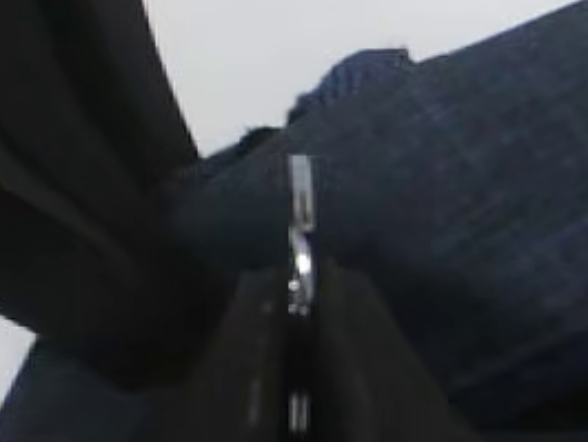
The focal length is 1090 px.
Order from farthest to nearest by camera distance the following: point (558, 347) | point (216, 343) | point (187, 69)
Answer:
point (187, 69)
point (558, 347)
point (216, 343)

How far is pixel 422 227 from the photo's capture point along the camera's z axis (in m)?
0.137

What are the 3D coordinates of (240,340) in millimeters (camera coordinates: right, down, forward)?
(-5, 11, 99)

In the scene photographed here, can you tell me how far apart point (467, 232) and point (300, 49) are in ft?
1.074

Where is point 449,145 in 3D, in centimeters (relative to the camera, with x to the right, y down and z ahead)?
(2.0, -1.0, 13.9)

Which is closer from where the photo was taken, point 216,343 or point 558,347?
point 216,343

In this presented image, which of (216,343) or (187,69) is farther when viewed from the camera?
(187,69)

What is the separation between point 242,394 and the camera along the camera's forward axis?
91 mm

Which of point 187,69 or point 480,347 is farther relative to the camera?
point 187,69

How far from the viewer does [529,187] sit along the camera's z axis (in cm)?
13.7

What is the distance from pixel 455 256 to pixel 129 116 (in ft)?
0.162

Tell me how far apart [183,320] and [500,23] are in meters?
0.371

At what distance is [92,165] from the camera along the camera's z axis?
0.142m

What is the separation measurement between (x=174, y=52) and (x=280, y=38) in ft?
0.154

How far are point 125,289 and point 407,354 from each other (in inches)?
2.32

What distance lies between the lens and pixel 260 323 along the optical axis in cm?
10.2

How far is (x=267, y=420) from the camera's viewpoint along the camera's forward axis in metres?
0.088

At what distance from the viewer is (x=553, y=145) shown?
140 millimetres

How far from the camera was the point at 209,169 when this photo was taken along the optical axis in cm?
15.1

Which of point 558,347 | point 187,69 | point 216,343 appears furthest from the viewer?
point 187,69

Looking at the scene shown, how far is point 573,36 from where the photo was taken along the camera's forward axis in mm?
149

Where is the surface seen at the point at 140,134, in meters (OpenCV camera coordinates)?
(-0.021, -0.012, 0.152)

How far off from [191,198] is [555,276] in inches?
1.93
